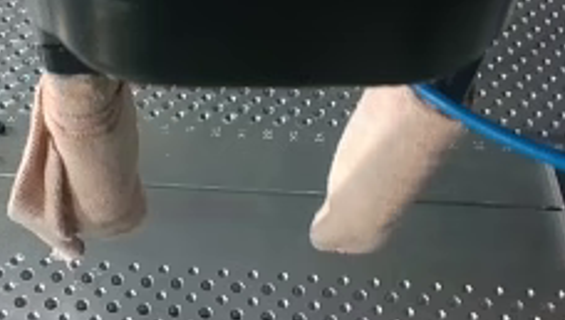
The camera depth at the surface at 268,244 is 52 centimeters.
The distance between the camera and the surface at 219,303 comes out to 49 centimeters.
Comparing the surface at 308,298 and the surface at 320,95, the smaller distance from the camera belongs to the surface at 308,298.
The camera sees the surface at 328,256 at a depth of 52 centimeters.
The range from the camera to the surface at 464,184 is 57 centimeters.
The distance between the camera and the surface at 281,147 comes out to 58 centimeters.
